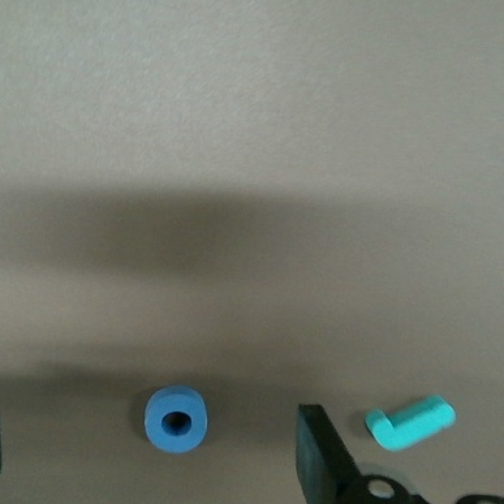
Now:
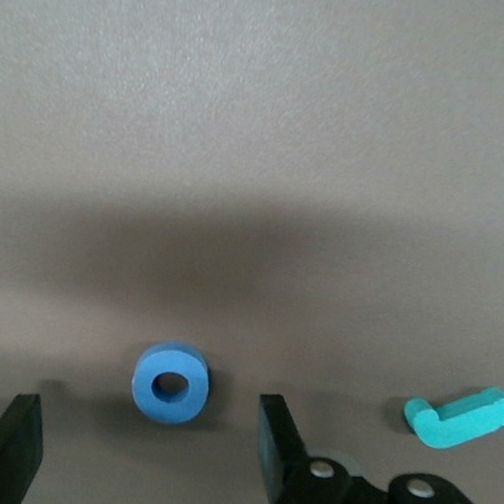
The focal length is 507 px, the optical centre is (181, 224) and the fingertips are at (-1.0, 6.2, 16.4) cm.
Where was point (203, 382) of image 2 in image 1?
[203, 417]
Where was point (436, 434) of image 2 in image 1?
[392, 438]
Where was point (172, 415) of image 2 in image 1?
[179, 445]
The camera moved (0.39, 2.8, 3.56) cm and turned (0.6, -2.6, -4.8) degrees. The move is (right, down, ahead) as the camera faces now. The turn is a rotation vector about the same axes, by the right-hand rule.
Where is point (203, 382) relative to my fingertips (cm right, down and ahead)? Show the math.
Same point in image 1: (203, 417)
Lens distortion: small
Corrected for the turn = (203, 417) rotated by (-0.6, 2.6, 4.8) degrees = (210, 426)
Shift in y = 426 - 382 = 44 px
Pixels from centre = 426 - 224 = 202 px
Depth = (focal length × move down - pixels from centre × move ahead) / shift = (507 × 2.8 - 202 × 3.56) / 44 = (1419.6 - 719.12) / 44 = 700.48 / 44 = 15.9 cm
Right of the camera = (x - centre x) × depth / focal length = (203 - 181) × 15.9 / 507 = 0.7 cm
Down from the camera = (y - centre y) × depth / focal length = (382 - 224) × 15.9 / 507 = 5.0 cm
From the fingertips = (right, down, depth) - fingertips = (0.7, 5.0, 15.9) - (-1.0, 6.2, 16.4) = (1.7, -1.2, -0.5) cm
Is that point where the fingertips would close? maybe
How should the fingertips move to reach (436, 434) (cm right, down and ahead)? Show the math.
Same point in image 1: (392, 438)
Lens distortion: small
Corrected for the turn = (392, 438) rotated by (-0.6, 2.6, 4.8) degrees = (401, 467)
Shift in x = 401 - 436 = -35 px
Pixels from centre = 401 - 181 = 220 px
Depth = (focal length × move right - pixels from centre × move ahead) / shift = (507 × 0.39 - 220 × 3.56) / (-35) = (197.73 - 783.2) / (-35) = -585.47 / (-35) = 16.7 cm
Right of the camera = (x - centre x) × depth / focal length = (436 - 181) × 16.7 / 507 = 8.4 cm
Down from the camera = (y - centre y) × depth / focal length = (434 - 224) × 16.7 / 507 = 6.9 cm
From the fingertips = (right, down, depth) - fingertips = (8.4, 6.9, 16.7) - (-1.0, 6.2, 16.4) = (9.4, 0.7, 0.3) cm
Is that point where the fingertips would close? no
